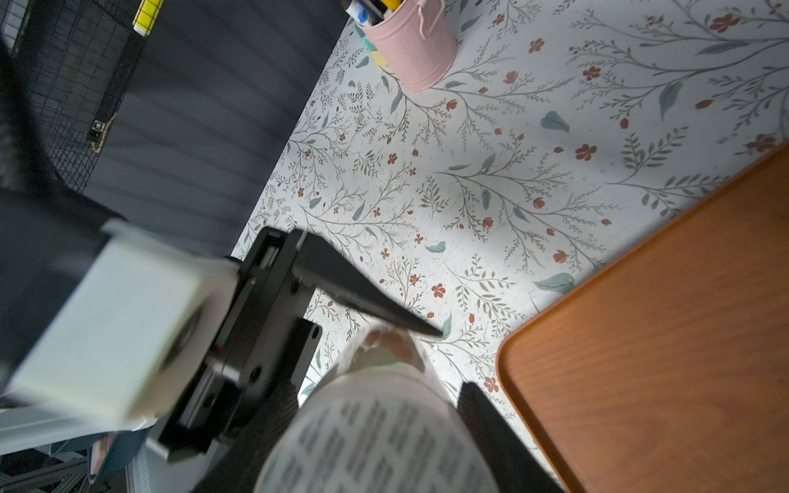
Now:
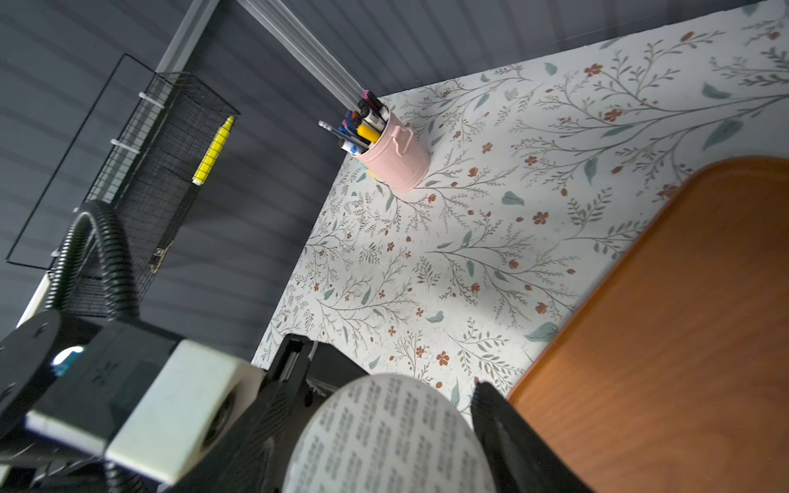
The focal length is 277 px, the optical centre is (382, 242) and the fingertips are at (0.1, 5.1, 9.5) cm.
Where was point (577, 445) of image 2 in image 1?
[565, 392]
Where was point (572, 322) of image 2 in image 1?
[594, 278]
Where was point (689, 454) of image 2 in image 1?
[678, 418]
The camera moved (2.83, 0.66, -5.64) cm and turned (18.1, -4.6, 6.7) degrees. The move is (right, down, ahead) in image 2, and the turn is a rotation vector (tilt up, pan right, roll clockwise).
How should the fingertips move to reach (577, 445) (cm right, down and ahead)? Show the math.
In image 1: (565, 392)
Lens distortion: small
Without the rotation = (565, 392) rotated by (-18.1, 4.6, -6.7) degrees = (685, 517)
Disparity in x = 685 − 577 = 108 px
Pixels from centre = 685 − 382 = 303 px
Depth = (focal length × move right − pixels from centre × move ahead) ÷ disparity = (277 × 2.83 − 303 × (-5.64)) ÷ 108 = (783.91 − (-1708.92)) ÷ 108 = 2492.83 ÷ 108 = 23.1 cm
Right of the camera ≈ 16.4 cm
Down from the camera ≈ 15.9 cm
From the fingertips = (right, down, depth) − fingertips = (16.4, 15.9, 23.1) − (0.1, 5.1, 9.5) = (16.3, 10.8, 13.6) cm
Between the fingers? no
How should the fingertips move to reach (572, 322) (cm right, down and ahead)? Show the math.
In image 1: (594, 278)
Lens distortion: small
Without the rotation = (594, 278) rotated by (-18.1, 4.6, -6.7) degrees = (661, 348)
Disparity in x = 661 − 572 = 89 px
Pixels from centre = 661 − 382 = 279 px
Depth = (focal length × move right − pixels from centre × move ahead) ÷ disparity = (277 × 2.83 − 279 × (-5.64)) ÷ 89 = (783.91 − (-1573.56)) ÷ 89 = 2357.47 ÷ 89 = 26.5 cm
Right of the camera ≈ 18.3 cm
Down from the camera ≈ 7.2 cm
From the fingertips = (right, down, depth) − fingertips = (18.3, 7.2, 26.5) − (0.1, 5.1, 9.5) = (18.2, 2.1, 17.0) cm
Between the fingers? no
